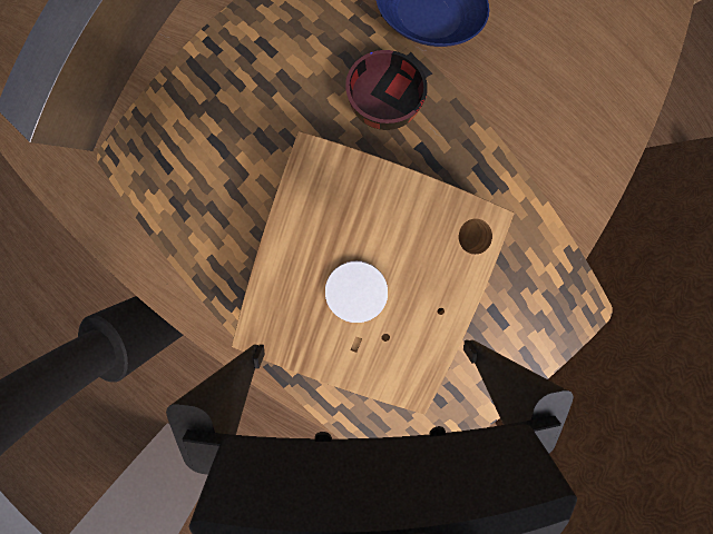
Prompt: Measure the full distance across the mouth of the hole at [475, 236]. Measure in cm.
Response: 3 cm

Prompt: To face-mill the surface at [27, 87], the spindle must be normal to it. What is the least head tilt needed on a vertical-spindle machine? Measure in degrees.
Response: 0°

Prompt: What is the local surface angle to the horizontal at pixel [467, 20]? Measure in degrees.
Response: 43°

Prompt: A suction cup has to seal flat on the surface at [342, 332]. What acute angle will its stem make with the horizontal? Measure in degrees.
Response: 90°

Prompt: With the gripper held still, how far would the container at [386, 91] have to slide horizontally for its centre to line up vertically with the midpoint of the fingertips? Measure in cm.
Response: 18 cm

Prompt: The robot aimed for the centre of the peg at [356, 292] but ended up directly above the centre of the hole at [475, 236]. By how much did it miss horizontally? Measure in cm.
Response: 10 cm

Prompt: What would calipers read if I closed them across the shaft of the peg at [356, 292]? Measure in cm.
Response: 5 cm

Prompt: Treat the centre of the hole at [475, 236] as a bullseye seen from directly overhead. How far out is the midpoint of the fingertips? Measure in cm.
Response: 10 cm

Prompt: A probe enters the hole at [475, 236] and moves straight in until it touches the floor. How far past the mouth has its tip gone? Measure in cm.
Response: 3 cm

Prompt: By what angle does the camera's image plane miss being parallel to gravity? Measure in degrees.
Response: 80°

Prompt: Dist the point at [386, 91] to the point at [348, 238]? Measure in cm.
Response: 15 cm

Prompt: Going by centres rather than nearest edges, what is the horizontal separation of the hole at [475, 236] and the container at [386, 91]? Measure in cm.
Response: 14 cm

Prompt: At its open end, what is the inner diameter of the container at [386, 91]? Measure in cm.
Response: 6 cm

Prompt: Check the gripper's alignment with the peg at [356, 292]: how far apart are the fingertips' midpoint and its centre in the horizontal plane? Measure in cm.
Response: 1 cm

